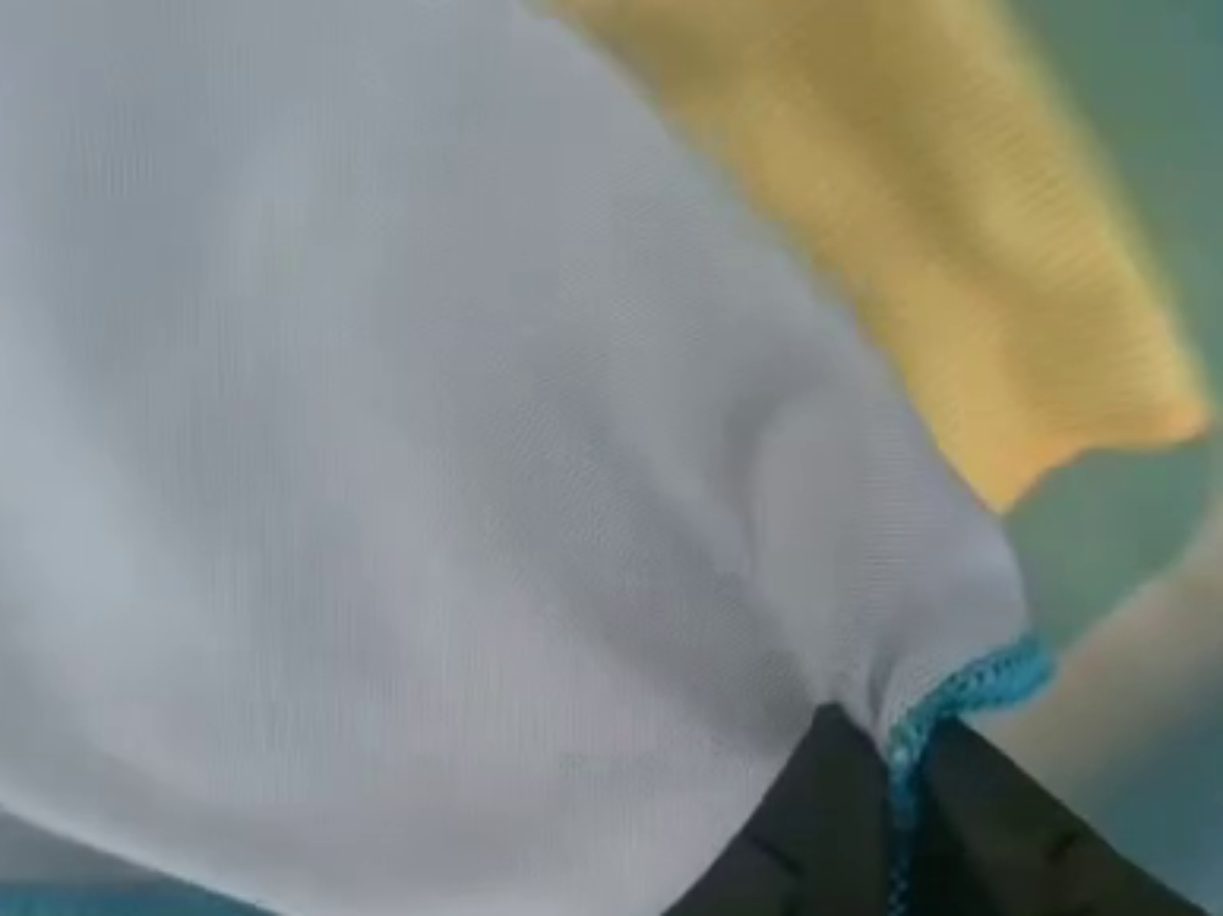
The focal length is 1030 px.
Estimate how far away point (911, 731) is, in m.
0.10
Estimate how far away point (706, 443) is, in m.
0.14
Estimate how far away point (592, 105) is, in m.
0.13
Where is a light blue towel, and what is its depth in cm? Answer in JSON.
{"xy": [320, 469], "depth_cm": 13.9}
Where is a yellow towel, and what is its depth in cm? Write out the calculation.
Pixel: (927, 187)
Edge pixels: (814, 263), (1038, 68)
Size in the image = sqrt((1038 - 814)^2 + (263 - 68)^2) = 297 px
Physical size ≈ 3.8 cm
Depth = focal length * physical size / size in the image = 1030 * 3.8 / 297 = 13.2 cm
